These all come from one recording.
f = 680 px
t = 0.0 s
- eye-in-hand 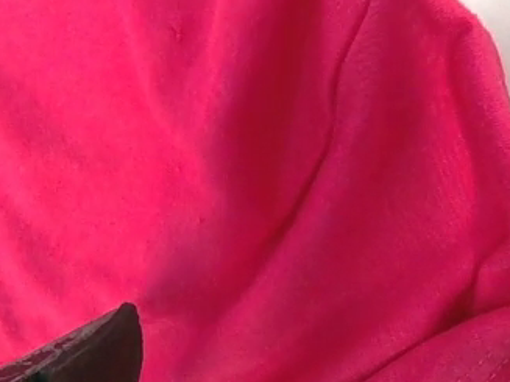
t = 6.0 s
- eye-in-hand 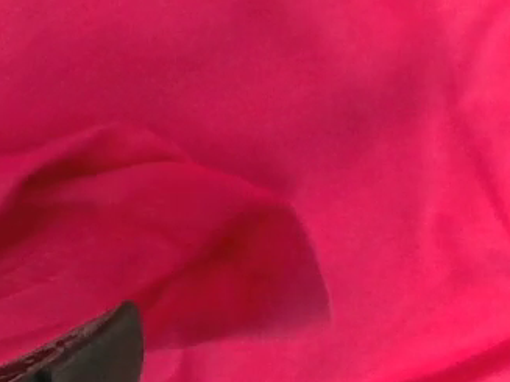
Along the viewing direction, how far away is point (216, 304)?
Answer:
0.203m
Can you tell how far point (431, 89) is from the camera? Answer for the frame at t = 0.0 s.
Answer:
0.137m
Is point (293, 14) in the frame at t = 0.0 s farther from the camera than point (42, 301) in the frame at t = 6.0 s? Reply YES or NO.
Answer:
NO
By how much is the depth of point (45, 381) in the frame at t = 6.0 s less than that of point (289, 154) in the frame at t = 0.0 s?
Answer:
0.043m
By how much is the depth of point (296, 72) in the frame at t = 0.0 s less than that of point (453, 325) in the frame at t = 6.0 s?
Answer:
0.096m
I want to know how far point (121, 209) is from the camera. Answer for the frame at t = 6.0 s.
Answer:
0.183m
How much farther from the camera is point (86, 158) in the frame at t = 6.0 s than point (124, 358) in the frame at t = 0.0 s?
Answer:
0.037m
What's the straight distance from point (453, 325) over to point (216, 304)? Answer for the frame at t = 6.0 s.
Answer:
0.095m
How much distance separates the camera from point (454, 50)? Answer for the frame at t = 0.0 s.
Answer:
0.135m
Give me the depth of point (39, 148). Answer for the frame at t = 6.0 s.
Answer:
0.173m
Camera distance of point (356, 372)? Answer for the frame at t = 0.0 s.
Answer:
0.148m
